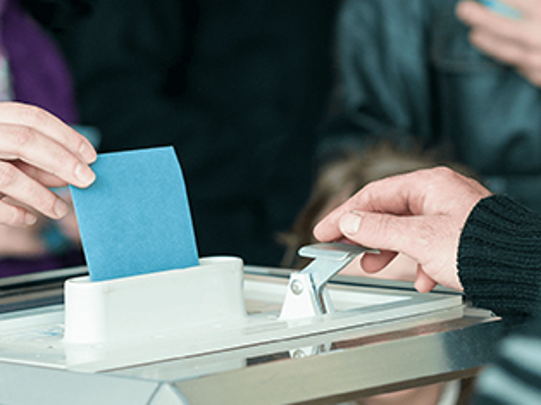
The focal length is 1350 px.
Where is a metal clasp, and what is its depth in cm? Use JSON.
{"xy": [317, 278], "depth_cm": 99.9}
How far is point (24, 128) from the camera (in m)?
1.031
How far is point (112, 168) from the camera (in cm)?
100.5
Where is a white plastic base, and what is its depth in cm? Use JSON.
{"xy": [154, 302], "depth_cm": 97.1}
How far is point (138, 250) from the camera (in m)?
0.994
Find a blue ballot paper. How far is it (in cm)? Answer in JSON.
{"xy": [135, 216], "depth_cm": 99.9}
